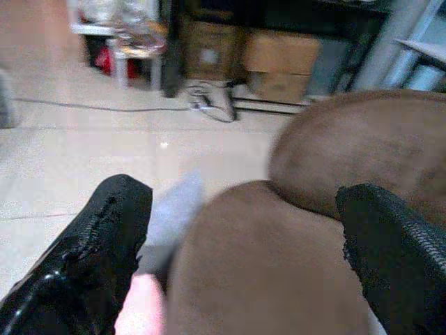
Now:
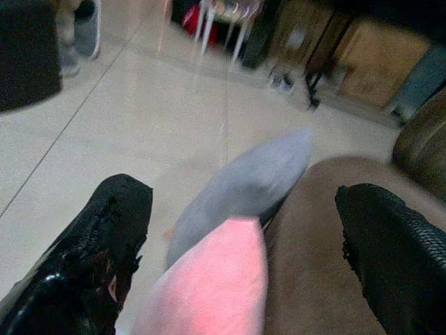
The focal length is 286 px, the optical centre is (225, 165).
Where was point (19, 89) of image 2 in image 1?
out of view
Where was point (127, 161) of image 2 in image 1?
[65, 224]
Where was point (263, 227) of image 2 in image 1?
[168, 271]
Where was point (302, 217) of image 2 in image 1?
[183, 264]
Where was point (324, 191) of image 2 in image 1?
[202, 235]
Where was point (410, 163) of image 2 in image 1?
[275, 185]
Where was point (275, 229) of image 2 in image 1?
[168, 276]
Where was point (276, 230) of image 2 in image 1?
[168, 278]
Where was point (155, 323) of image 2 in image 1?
out of view
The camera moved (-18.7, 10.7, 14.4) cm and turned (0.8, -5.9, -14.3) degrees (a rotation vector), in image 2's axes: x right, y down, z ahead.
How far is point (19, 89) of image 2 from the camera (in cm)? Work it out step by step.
In image 1: out of view, so can't triangulate
Depth by eye ≈ 96.8 cm
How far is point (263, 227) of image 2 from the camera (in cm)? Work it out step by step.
In image 1: (168, 271)
Lens distortion: small
Corrected for the turn = (168, 271) rotated by (-0.8, 5.9, 14.3) degrees = (173, 260)
Disparity in x = 173 - 263 = -90 px
Pixels from centre = 173 - 225 = -52 px
Depth = (focal length · move right - pixels from centre · move ahead) / disparity = (286 · (-18.7) - (-52) · 14.4) / (-90) = (-5348.2 - (-748.8)) / (-90) = -4599.4 / (-90) = 51.1 cm
